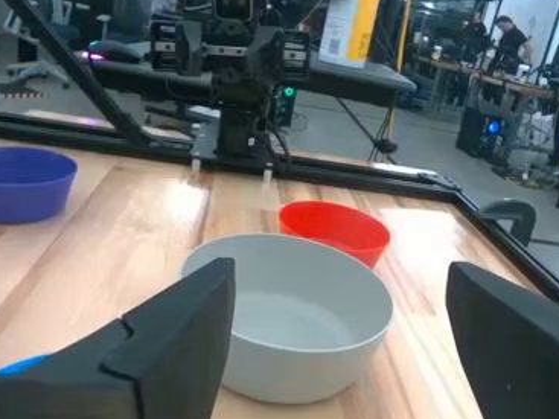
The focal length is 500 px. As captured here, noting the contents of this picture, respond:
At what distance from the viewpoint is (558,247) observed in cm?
295.4

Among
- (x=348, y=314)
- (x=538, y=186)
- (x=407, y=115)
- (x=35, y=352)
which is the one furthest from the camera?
(x=407, y=115)

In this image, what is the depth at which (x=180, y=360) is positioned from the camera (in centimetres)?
7.3

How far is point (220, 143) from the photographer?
29.23 inches

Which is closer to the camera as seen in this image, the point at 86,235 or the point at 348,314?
the point at 348,314

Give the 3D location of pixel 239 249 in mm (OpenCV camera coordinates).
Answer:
(-33, 33, 421)

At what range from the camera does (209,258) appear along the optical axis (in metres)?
0.400

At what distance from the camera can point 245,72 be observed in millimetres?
553

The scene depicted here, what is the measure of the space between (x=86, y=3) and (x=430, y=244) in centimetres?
395.9

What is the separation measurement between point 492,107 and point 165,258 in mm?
4205

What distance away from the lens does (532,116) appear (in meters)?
4.001

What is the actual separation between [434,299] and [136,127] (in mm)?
478

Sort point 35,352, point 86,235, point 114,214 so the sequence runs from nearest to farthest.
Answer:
point 35,352
point 86,235
point 114,214

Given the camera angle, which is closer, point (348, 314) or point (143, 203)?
point (348, 314)

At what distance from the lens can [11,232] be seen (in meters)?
0.473

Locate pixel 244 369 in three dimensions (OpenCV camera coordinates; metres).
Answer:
(-0.021, 0.097, 0.306)

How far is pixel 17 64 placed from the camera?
11.244 feet

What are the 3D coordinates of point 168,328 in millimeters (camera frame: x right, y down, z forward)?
(-16, 17, 73)

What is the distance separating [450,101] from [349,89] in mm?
4554

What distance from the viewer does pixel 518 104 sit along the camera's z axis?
3.974m

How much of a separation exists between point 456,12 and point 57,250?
5.226 metres

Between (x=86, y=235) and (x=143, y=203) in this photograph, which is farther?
(x=143, y=203)

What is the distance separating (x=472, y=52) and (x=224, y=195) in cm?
483.0
